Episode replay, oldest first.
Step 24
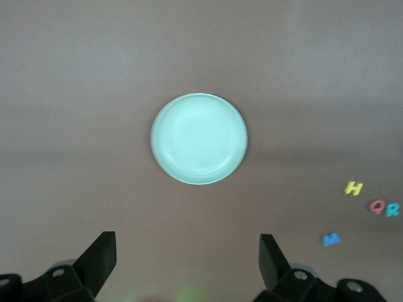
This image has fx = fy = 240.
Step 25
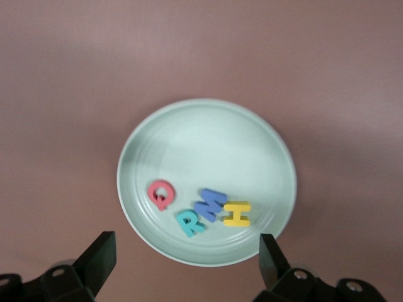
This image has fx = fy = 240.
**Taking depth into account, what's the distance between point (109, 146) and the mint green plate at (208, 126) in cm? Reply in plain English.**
I'd say 12.5 cm.

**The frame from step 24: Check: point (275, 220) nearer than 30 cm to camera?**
no

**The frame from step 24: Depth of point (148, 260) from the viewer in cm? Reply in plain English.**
Point (148, 260) sits about 63.2 cm away.

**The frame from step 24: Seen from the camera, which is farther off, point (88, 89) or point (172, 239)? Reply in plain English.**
Farther: point (172, 239)

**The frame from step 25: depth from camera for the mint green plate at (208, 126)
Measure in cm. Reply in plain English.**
About 27.4 cm.

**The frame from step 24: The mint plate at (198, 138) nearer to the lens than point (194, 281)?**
yes

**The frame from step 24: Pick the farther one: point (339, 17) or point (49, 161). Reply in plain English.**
I think point (49, 161).

